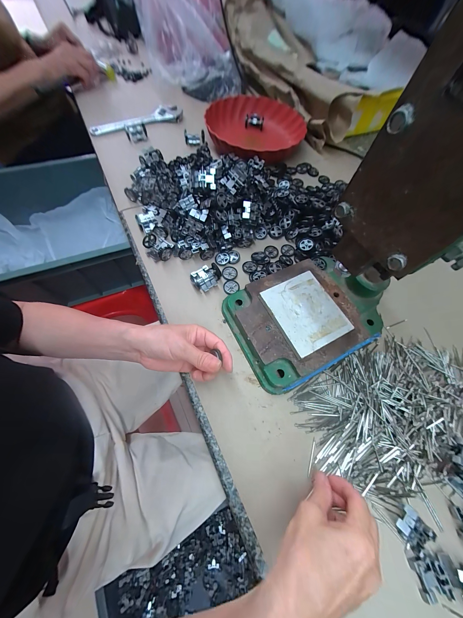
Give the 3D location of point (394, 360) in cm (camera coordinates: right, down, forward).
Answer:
(25.1, 7.9, 32.5)

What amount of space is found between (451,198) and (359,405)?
0.889 feet

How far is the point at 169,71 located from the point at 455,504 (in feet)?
3.716

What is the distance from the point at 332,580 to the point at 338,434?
0.141 m

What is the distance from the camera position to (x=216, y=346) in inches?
10.58

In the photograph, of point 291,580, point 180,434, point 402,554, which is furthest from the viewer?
point 180,434

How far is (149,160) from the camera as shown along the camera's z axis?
1.539 feet

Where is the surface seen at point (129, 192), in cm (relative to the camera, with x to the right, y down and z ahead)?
(-20.1, -22.8, 41.3)

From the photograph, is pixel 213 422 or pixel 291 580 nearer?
pixel 291 580

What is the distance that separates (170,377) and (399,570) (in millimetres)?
430

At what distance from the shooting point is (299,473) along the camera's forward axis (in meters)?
0.260

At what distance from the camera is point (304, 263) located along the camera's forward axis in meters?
0.349

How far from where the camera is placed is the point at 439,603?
0.720 feet

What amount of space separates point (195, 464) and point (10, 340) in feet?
1.231

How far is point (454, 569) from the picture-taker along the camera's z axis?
0.230 metres

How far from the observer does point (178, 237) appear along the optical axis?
387 millimetres

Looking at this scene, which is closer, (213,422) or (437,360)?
(213,422)

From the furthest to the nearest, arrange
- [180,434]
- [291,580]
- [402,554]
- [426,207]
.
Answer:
[180,434], [402,554], [291,580], [426,207]

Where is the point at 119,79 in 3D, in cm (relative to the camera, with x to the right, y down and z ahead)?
(-34.2, -70.3, 64.4)

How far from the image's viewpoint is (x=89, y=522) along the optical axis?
0.301 metres

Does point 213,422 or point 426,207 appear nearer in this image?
point 426,207

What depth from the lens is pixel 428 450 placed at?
0.904ft

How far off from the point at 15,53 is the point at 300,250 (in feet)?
2.750
